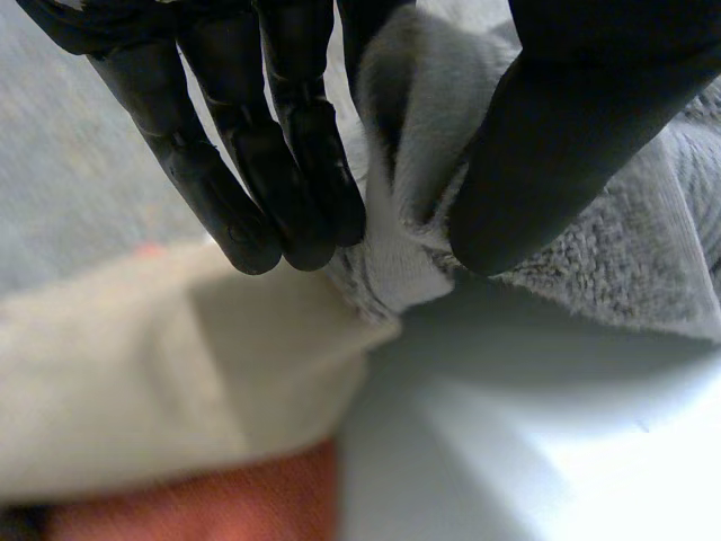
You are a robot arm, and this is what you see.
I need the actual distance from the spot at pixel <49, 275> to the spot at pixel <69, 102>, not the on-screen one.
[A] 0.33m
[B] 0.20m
B
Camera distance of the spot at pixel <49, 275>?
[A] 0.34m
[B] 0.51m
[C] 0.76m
B
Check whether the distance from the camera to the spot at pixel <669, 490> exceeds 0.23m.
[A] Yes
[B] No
B
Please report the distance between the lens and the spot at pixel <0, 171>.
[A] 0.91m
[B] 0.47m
B
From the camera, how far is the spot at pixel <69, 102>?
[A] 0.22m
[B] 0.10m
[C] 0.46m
C
